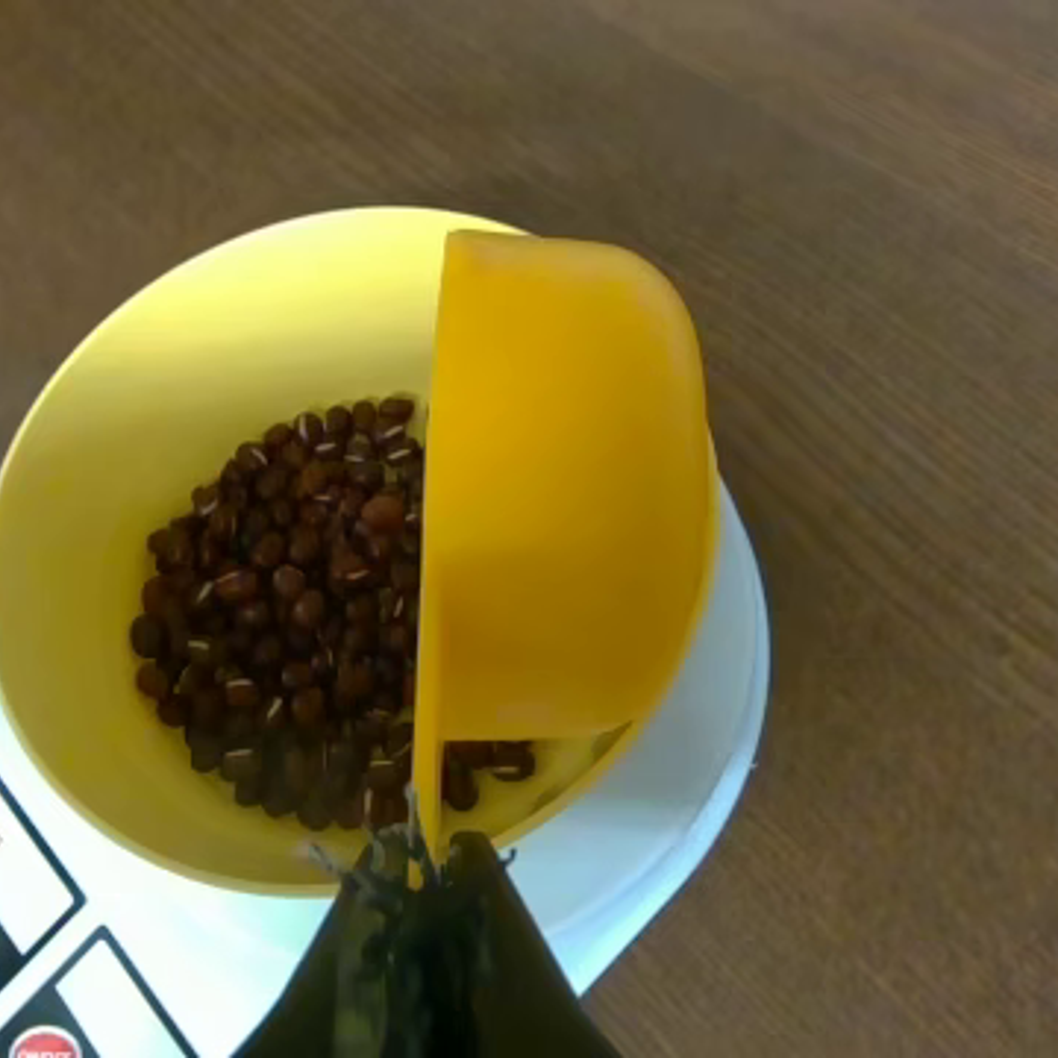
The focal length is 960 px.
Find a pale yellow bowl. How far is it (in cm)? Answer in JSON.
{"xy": [283, 327], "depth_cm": 18.8}
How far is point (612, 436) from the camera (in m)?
0.107
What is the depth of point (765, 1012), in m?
0.189
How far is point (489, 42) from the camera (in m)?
0.315
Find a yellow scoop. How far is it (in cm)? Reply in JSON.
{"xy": [571, 527], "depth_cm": 10.5}
